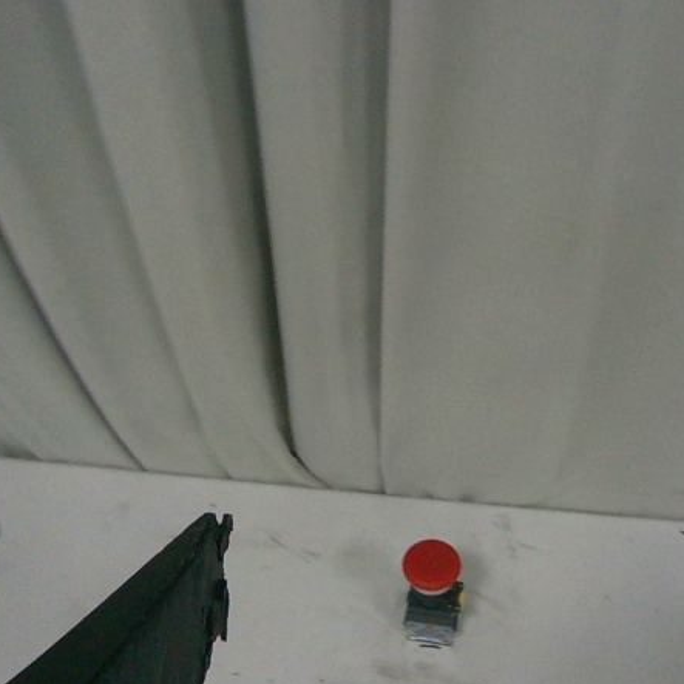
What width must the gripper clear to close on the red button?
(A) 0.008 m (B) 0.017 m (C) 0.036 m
(C)
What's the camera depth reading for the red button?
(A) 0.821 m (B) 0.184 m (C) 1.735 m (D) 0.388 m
(D)
